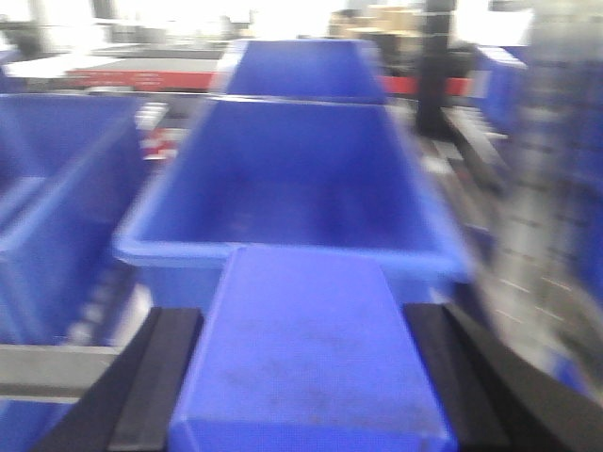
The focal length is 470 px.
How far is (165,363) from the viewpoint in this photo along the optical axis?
8.6cm

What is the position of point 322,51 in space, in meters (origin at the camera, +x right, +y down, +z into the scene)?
(0.063, -0.475, 1.403)

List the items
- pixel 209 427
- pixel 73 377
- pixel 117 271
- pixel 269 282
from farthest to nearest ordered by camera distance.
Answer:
pixel 117 271 > pixel 73 377 > pixel 269 282 > pixel 209 427

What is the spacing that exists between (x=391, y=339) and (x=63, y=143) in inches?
37.76

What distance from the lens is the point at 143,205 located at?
53.2 centimetres

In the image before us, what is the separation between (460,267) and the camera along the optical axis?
1.474ft

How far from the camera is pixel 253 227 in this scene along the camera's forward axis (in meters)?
0.791

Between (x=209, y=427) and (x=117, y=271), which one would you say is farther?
(x=117, y=271)

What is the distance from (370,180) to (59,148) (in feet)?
1.986

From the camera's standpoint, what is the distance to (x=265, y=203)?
2.845ft

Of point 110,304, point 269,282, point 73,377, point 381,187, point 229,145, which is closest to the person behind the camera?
point 269,282

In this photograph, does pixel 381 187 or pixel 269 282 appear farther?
pixel 381 187

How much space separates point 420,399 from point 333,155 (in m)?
0.863

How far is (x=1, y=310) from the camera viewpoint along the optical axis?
0.470 meters

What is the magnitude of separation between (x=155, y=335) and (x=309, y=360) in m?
0.033

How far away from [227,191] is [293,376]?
832 millimetres

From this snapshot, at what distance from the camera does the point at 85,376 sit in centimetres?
55.4

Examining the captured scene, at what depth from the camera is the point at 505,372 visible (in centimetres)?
8.0

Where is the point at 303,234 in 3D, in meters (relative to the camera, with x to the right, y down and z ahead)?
(0.004, 0.043, 0.776)

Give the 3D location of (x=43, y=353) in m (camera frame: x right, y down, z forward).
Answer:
(-0.301, 0.169, 0.548)

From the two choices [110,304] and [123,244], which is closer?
[123,244]

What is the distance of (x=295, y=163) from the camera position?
0.937 meters

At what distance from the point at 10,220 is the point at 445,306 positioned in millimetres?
909
